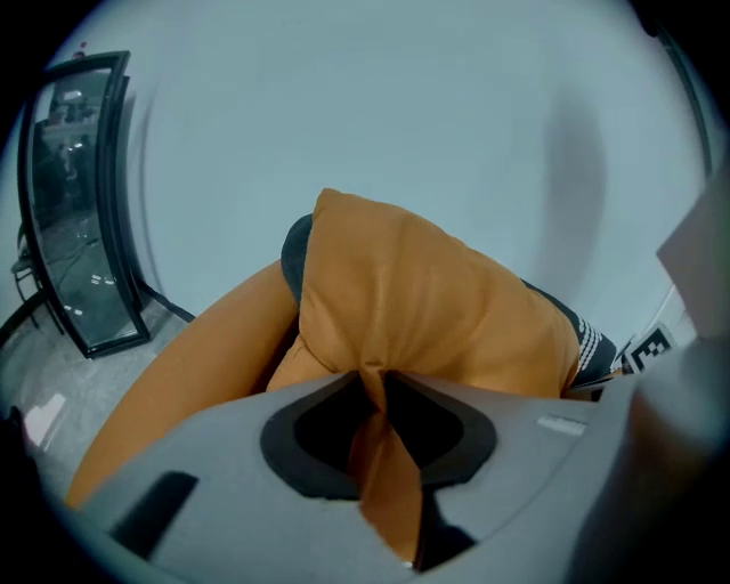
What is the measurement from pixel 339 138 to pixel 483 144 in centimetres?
25.6

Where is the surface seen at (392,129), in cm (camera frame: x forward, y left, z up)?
(22.7, -3.8, 26.9)

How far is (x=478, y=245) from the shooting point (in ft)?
1.01

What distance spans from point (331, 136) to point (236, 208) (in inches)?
9.41

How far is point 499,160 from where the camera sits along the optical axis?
227 millimetres

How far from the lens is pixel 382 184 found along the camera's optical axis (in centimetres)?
27.4

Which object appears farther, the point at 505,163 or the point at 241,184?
the point at 241,184

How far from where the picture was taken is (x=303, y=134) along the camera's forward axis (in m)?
0.23

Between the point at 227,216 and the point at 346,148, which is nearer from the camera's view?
the point at 346,148

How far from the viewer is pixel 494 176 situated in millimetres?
243

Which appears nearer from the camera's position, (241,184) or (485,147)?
(485,147)

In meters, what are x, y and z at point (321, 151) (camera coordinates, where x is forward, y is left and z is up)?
(0.251, 0.087, 0.244)

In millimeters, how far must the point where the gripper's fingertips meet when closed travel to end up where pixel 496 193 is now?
360

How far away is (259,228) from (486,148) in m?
0.46

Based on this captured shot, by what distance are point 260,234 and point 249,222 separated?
0.04 meters

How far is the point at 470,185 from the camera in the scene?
259mm

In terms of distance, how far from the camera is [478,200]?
0.27 metres

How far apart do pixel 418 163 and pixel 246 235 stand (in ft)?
1.18

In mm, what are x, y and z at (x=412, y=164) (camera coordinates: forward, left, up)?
(254, -72, 214)

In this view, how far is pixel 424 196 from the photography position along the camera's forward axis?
279mm

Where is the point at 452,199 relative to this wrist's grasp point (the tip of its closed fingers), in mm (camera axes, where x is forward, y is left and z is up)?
(165, -141, 217)

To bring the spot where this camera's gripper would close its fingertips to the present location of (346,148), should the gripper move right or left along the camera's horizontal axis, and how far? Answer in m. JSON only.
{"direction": "left", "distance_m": 0.049}

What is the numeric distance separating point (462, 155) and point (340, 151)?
214mm

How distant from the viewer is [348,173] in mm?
268
